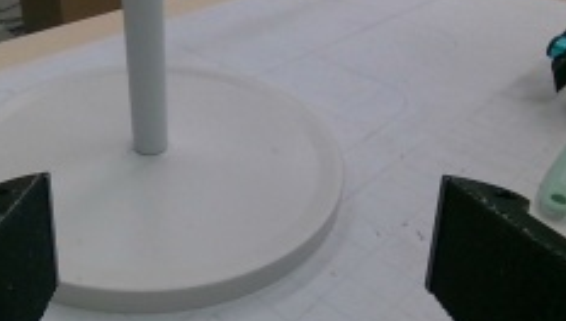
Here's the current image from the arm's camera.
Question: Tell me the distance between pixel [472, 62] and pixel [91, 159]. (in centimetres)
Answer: roughly 33.3cm

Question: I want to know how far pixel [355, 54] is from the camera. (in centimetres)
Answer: Maybe 45.9cm.

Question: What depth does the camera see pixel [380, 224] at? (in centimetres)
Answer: I'd estimate 27.6cm.

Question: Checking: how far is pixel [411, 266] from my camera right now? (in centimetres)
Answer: 25.4cm, roughly.

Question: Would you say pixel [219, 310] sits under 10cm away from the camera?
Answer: no

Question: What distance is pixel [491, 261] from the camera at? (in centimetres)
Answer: Its depth is about 9.2cm.

